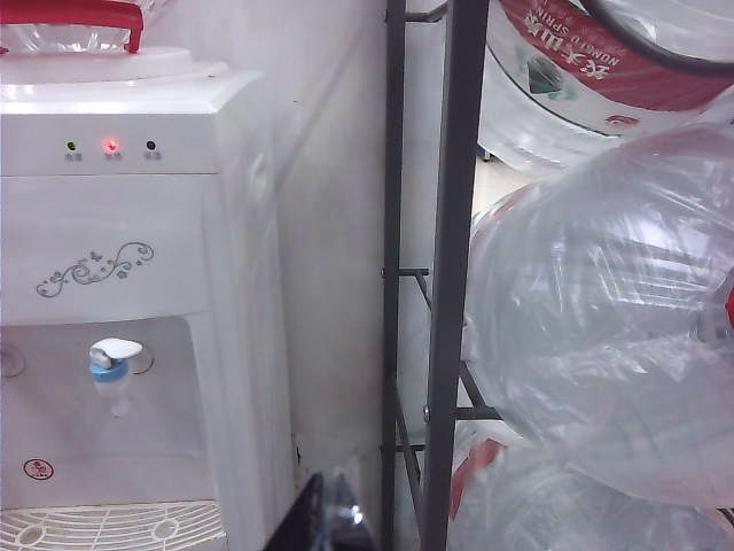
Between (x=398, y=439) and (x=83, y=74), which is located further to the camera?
(x=398, y=439)

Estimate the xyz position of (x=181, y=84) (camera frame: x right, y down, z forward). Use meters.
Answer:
(-0.144, -0.143, 0.395)

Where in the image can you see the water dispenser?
(127, 172)

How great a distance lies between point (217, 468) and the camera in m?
0.45

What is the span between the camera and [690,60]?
0.970 ft

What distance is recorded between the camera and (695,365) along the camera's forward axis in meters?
0.26

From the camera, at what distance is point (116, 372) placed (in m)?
0.39

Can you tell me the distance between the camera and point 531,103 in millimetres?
405

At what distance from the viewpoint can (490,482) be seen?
21.87 inches

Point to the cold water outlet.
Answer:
[110, 370]

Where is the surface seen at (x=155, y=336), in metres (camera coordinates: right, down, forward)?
(-0.165, 0.048, 0.395)

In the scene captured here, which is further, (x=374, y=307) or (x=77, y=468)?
(x=374, y=307)

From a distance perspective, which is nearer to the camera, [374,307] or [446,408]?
[446,408]

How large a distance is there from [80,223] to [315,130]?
336mm

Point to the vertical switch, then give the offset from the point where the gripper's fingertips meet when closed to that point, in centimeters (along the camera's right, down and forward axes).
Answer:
(118, 348), offset (-17.2, 1.6, 27.6)

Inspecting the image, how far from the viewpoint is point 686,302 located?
265 millimetres

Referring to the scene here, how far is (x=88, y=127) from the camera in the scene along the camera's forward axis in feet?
1.07

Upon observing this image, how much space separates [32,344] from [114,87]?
20.4 cm

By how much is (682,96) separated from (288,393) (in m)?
0.61

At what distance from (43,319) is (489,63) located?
1.243 ft
